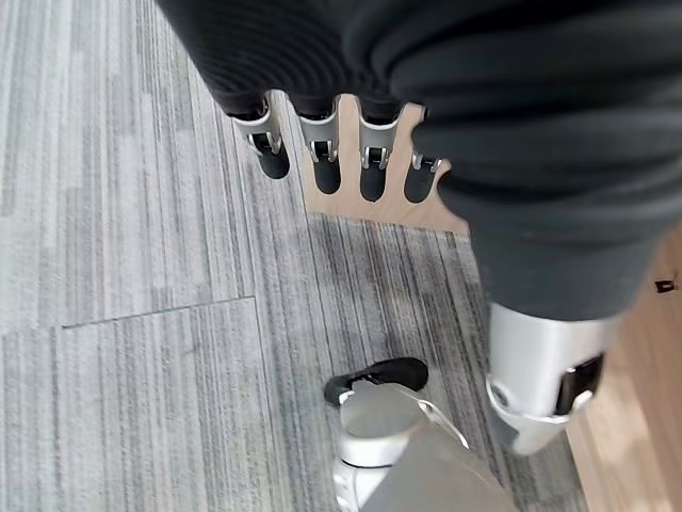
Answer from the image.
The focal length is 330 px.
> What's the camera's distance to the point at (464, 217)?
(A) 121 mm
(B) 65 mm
B
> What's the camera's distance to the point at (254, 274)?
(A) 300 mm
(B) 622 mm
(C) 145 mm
B
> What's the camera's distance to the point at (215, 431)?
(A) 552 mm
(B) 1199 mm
A
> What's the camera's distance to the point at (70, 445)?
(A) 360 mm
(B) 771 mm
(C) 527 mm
C
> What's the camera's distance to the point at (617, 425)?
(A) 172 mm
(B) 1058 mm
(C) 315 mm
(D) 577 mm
D
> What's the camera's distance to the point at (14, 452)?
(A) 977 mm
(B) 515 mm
B
